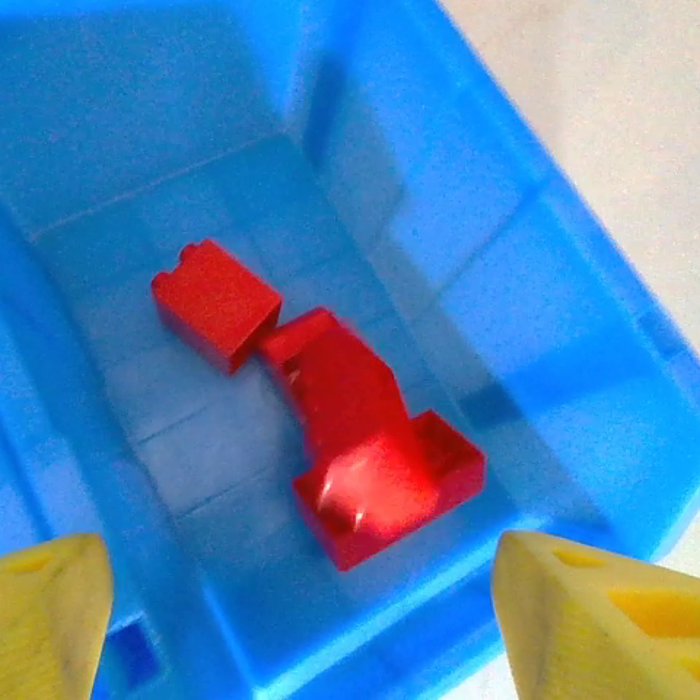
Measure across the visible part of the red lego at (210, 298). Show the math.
Real span ~ 4.1 cm
Endpoints: (176, 268), (258, 340)
Span in pixels = sqrt((258 - 176)**2 + (340 - 268)**2) = 109 px
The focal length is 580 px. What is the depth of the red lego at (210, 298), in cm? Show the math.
Depth = focal length * real span / span in pixels = 580 * 4.1 / 109 = 21.8 cm
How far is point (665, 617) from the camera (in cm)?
7.1
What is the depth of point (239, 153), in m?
0.26
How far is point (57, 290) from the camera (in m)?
0.23
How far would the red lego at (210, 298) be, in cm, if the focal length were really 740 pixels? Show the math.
Depth = focal length * real span / span in pixels = 740 * 4.1 / 109 = 27.8 cm
